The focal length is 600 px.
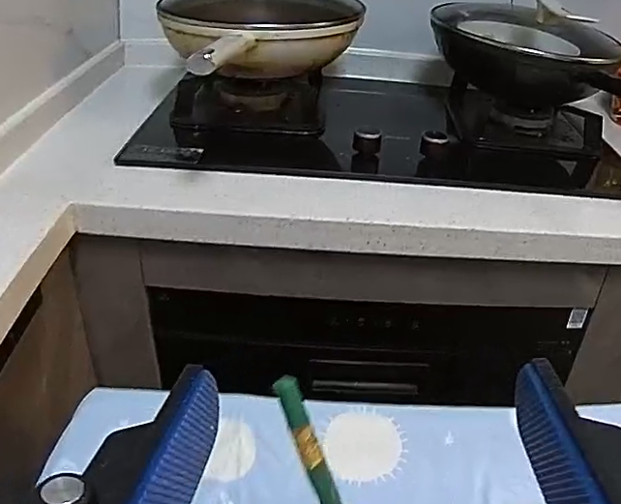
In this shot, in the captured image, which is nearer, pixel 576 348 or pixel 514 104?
pixel 576 348

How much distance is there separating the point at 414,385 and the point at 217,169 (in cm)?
40.1

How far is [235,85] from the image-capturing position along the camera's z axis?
900mm

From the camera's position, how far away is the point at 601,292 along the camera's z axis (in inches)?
28.53

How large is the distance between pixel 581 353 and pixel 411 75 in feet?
2.08

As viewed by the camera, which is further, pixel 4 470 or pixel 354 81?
pixel 354 81

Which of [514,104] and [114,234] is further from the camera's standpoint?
[514,104]

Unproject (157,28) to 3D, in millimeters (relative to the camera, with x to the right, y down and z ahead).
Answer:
(-321, -450, 1132)

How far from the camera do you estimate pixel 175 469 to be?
0.309 feet

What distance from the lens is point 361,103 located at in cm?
98.5

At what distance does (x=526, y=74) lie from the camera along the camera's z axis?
2.577 feet

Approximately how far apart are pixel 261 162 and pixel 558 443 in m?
0.71

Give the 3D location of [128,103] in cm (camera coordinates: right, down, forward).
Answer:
(-31.2, -24.7, 95.4)

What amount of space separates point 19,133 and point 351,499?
648 mm

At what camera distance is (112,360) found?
2.680 ft

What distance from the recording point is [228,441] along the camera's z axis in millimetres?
453

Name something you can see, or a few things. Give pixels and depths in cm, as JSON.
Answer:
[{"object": "stove", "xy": [392, 143], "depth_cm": 84.6}, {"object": "green chopstick", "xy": [329, 496], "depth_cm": 23.3}]

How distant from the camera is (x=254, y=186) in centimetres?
72.5
